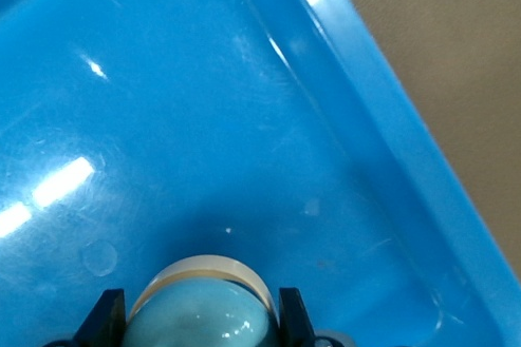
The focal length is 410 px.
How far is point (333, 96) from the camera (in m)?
0.155
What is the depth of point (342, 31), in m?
0.139
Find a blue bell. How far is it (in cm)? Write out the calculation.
Pixel: (194, 329)
Endpoints: (126, 332), (278, 332)
Size in the image = 278 - 126 = 152 px
Physical size ≈ 5.1 cm
Depth = focal length × physical size / size in the image = 410 × 5.1 / 152 = 13.8 cm
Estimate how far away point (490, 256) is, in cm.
14.6
